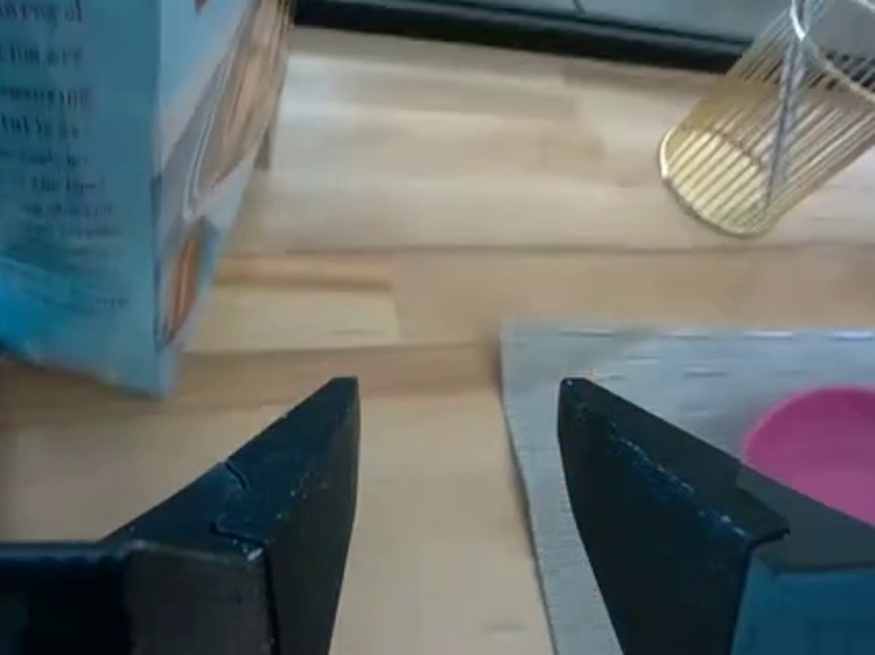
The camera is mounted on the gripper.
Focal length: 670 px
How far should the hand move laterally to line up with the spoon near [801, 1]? My estimate is 6.9 inches to the right.
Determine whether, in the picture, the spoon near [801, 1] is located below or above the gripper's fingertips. The spoon near [801, 1] appears above the gripper's fingertips in the picture.
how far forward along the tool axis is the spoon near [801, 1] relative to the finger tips The spoon near [801, 1]: 9.4 inches.
